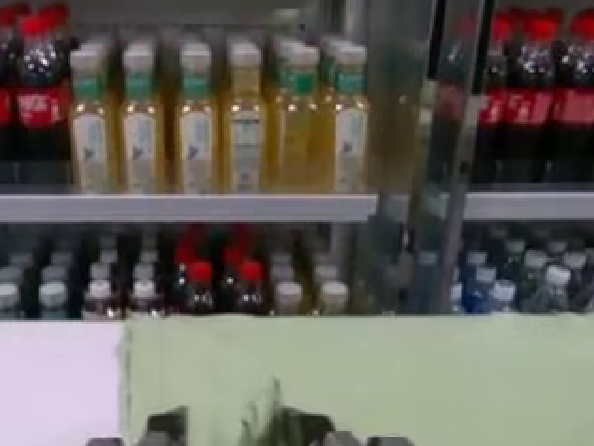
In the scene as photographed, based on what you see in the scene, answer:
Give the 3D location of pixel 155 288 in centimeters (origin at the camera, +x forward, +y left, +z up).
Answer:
(92.5, 21.7, -10.0)

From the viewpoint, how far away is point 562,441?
0.283m

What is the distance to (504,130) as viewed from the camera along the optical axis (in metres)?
0.953

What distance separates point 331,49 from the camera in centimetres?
91.3

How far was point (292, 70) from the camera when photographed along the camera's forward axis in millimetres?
879

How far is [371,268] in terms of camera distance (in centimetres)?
95.3

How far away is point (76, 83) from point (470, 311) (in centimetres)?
69.3

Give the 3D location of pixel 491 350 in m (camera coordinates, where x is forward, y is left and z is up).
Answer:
(0.353, -0.104, -0.070)

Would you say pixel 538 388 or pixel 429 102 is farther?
pixel 429 102

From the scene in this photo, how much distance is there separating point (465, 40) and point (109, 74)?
18.29 inches

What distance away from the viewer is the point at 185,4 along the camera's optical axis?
1127mm

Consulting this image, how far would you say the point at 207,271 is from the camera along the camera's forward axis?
36.76 inches

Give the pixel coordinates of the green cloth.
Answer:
(502,428)

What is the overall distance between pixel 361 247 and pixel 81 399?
757 millimetres

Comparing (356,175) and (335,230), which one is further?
(335,230)

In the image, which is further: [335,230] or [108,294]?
[335,230]

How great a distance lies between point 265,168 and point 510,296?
430mm

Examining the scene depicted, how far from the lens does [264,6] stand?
1.163 meters
